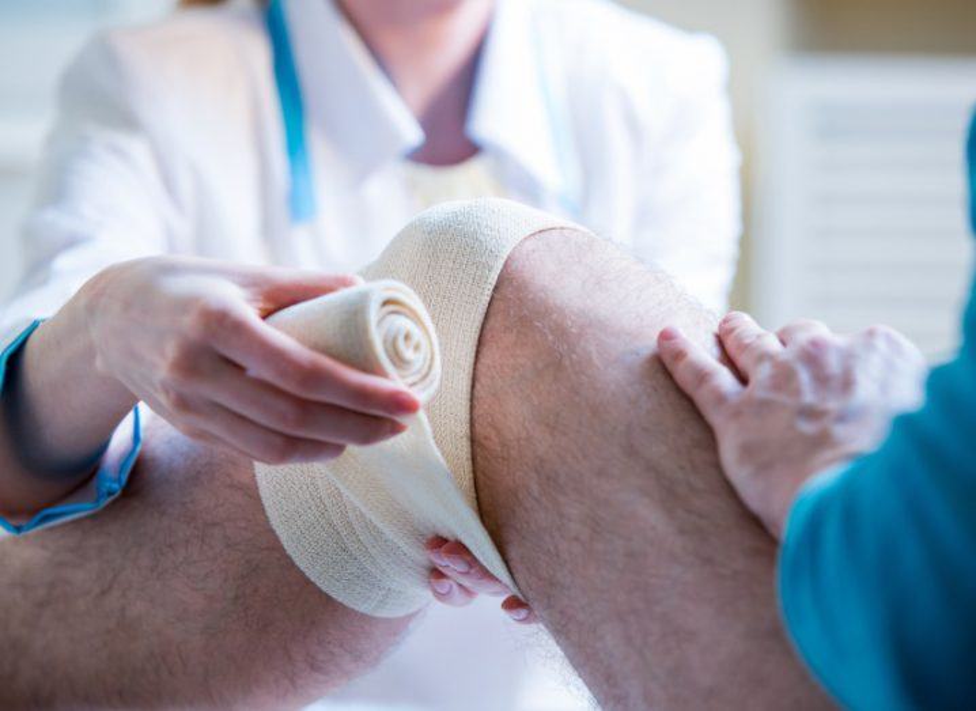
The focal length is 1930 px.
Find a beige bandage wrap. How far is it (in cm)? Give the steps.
Location: (435, 449)
Opposite edges: (350, 604), (456, 204)
Apparent size = √((456 − 350)² + (604 − 204)²) = 414 px
Physical size ≈ 17.0 cm
Distance from the camera = focal length × physical size / apparent size = 1930 × 17.0 / 414 = 79.3 cm
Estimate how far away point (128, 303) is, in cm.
74.2
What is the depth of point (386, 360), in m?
0.696
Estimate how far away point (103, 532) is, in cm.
86.3
